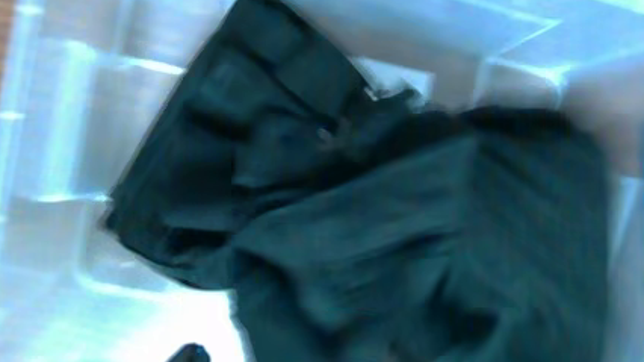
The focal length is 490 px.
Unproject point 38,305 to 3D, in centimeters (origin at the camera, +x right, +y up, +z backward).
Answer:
(-17.8, -7.8, -29.2)

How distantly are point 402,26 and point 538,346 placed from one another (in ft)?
0.77

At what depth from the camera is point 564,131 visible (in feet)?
1.13

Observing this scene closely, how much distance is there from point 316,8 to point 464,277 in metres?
0.21

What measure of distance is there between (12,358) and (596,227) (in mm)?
362

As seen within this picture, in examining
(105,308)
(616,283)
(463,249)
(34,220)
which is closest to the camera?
(34,220)

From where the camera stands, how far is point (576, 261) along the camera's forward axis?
32.7 cm

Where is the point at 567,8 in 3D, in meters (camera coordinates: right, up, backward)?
(0.142, 0.100, -0.298)

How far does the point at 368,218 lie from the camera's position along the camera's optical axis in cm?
28.8

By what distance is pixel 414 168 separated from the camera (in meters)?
0.29

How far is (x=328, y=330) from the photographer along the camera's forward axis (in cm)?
28.8

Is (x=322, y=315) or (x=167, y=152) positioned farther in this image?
(x=167, y=152)

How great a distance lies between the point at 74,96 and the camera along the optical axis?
0.28 metres

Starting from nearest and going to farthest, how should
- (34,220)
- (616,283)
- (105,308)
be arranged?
1. (34,220)
2. (616,283)
3. (105,308)

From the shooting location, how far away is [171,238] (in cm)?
30.9

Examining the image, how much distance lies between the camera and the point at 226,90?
31.1 centimetres

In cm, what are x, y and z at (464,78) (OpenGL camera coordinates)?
(11.1, 8.1, -39.7)

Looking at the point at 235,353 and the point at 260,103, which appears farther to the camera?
the point at 235,353

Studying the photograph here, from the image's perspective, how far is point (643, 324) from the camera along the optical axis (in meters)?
0.32

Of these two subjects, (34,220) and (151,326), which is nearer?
(34,220)

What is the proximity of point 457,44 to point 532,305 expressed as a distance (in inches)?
7.78

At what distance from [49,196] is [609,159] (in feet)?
1.19

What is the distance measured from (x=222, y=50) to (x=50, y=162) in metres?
0.12
